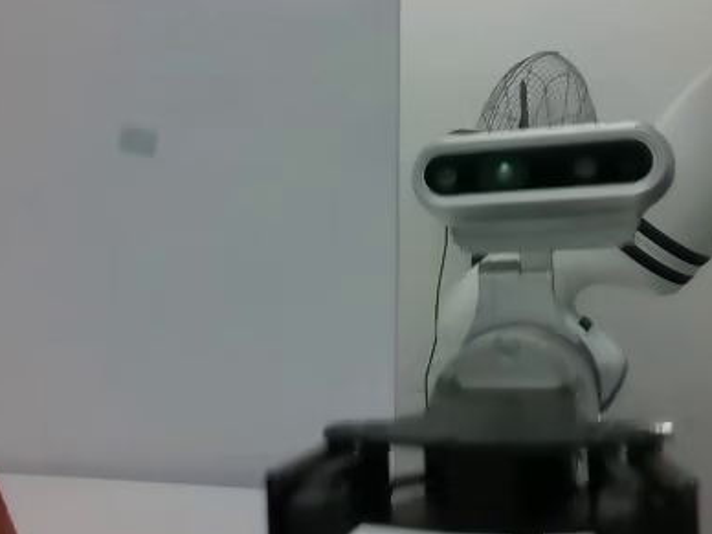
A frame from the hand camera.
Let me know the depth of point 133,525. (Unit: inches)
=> 30.1
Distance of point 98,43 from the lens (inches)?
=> 32.9
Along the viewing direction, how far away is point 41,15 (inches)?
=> 32.9
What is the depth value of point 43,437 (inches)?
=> 34.2
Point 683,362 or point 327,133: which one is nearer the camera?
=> point 327,133
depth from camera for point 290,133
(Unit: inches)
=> 32.7
